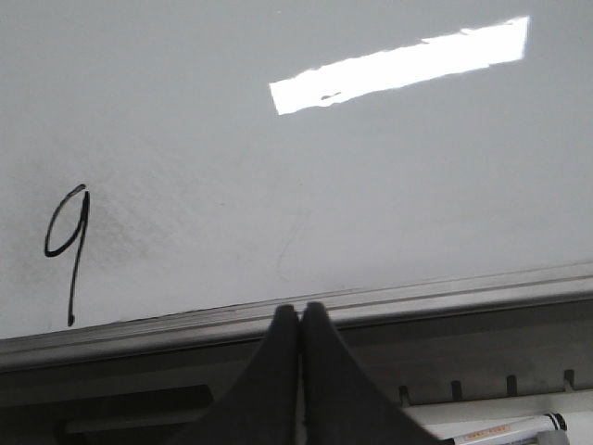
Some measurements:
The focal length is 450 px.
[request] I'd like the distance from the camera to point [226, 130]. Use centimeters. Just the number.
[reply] 32.0
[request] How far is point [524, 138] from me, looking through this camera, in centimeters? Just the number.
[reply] 27.3
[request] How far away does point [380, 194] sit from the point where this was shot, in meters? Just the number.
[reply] 0.285
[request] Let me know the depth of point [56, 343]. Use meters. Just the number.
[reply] 0.314
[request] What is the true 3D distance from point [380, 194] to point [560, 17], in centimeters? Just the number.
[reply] 15.5
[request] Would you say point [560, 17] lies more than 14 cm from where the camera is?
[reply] yep
